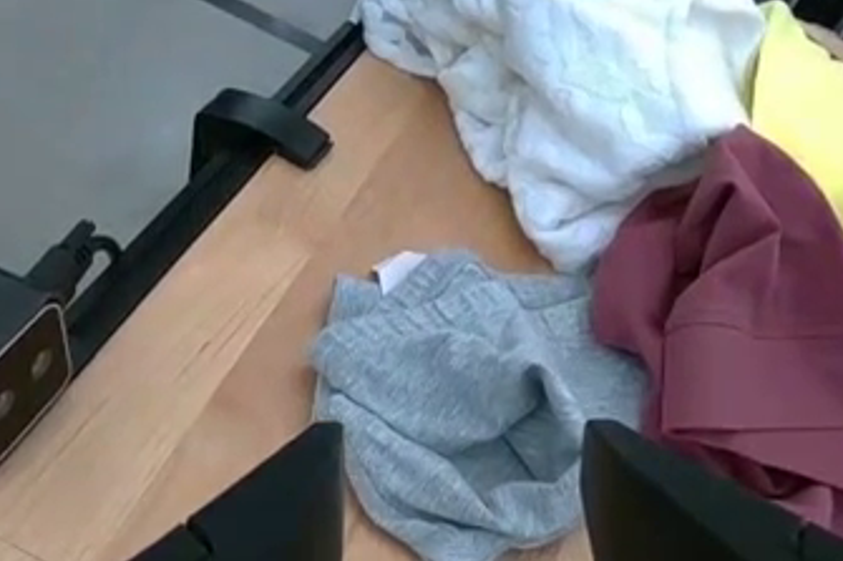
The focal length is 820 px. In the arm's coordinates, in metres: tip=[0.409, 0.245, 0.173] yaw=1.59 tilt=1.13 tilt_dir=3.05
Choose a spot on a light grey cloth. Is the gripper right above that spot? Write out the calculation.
Light grey cloth: pixel (469, 401)
Spot straight below the gripper: below the picture
Offset right in the picture: about 0.052 m
Offset up in the picture: about 0.113 m
Picture right, in the arm's axes = (cos(yaw), sin(yaw)) = (cos(1.59), sin(1.59)) = (-0.019, 1.000)
Picture up, in the arm's axes = (-sin(yaw), cos(yaw)) = (-1.000, -0.019)
Move = offset right * picture right + offset up * picture up = 0.052 * (-0.019, 1.000) + 0.113 * (-1.000, -0.019) = (-0.114, 0.050) m
Target = tip + move = (0.409, 0.245) + (-0.114, 0.050) = (0.295, 0.295) m
Distance to move = sqrt((-0.114)^2 + 0.050^2) = 0.124 m
Lined up (within 0.02 m)? 0.124 >= 0.02, so no
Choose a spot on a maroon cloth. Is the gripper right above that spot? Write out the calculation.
Maroon cloth: pixel (781, 348)
Spot straight below the gripper: below the picture
Offset right in the picture: about 0.194 m
Offset up in the picture: about 0.163 m
Picture right, in the arm's axes = (cos(yaw), sin(yaw)) = (cos(1.59), sin(1.59)) = (-0.019, 1.000)
Picture up, in the arm's axes = (-sin(yaw), cos(yaw)) = (-1.000, -0.019)
Move = offset right * picture right + offset up * picture up = 0.194 * (-0.019, 1.000) + 0.163 * (-1.000, -0.019) = (-0.167, 0.191) m
Target = tip + move = (0.409, 0.245) + (-0.167, 0.191) = (0.242, 0.436) m
Distance to move = sqrt((-0.167)^2 + 0.191^2) = 0.254 m
Lined up (within 0.02 m)? 0.254 >= 0.02, so no
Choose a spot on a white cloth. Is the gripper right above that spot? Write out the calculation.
White cloth: pixel (564, 21)
Spot straight below the gripper: below the picture
Offset right in the picture: about 0.096 m
Offset up in the picture: about 0.301 m
Picture right, in the arm's axes = (cos(yaw), sin(yaw)) = (cos(1.59), sin(1.59)) = (-0.019, 1.000)
Picture up, in the arm's axes = (-sin(yaw), cos(yaw)) = (-1.000, -0.019)
Move = offset right * picture right + offset up * picture up = 0.096 * (-0.019, 1.000) + 0.301 * (-1.000, -0.019) = (-0.303, 0.090) m
Target = tip + move = (0.409, 0.245) + (-0.303, 0.090) = (0.106, 0.335) m
Distance to move = sqrt((-0.303)^2 + 0.090^2) = 0.316 m
Lined up (within 0.02 m)? 0.316 >= 0.02, so no
